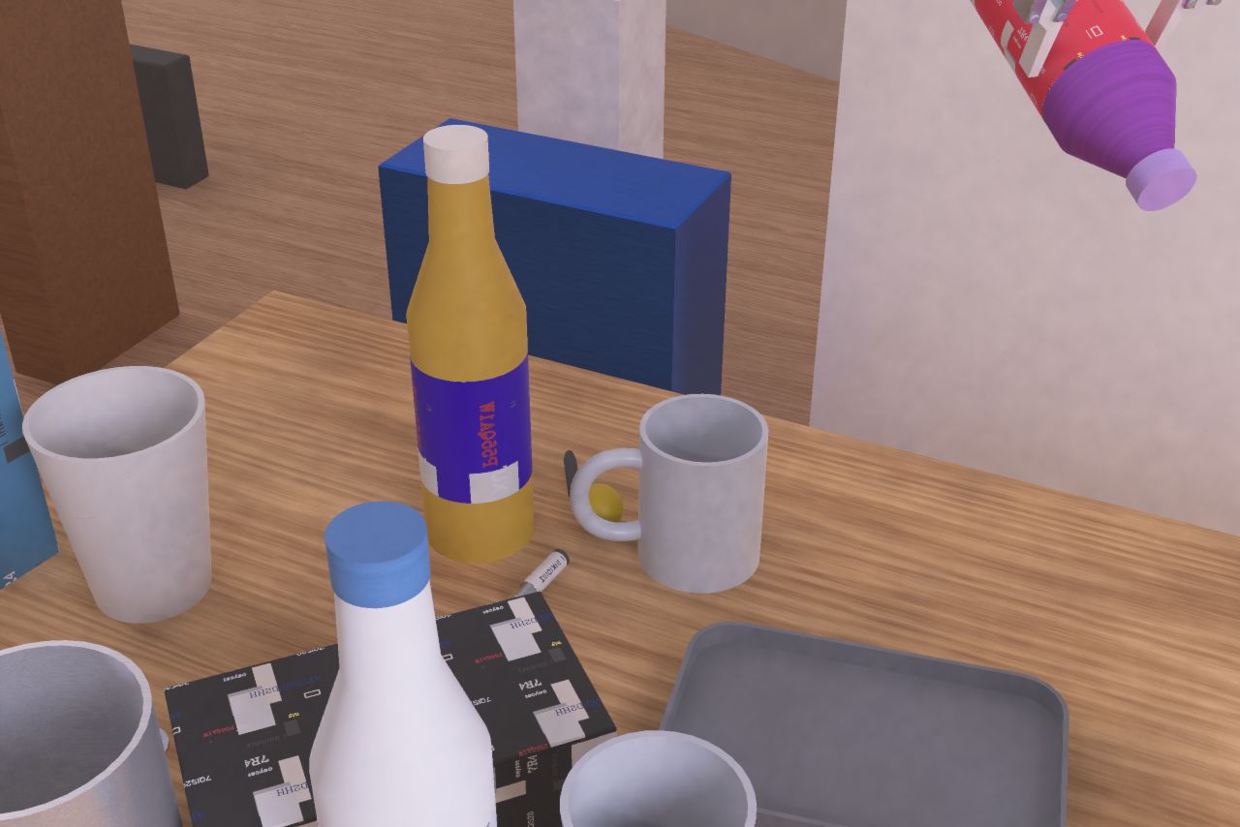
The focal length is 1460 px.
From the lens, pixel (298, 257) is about 314 cm away.
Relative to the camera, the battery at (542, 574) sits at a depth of 76 cm.
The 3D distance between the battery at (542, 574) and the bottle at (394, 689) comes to 31 cm.
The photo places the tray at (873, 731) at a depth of 68 cm.
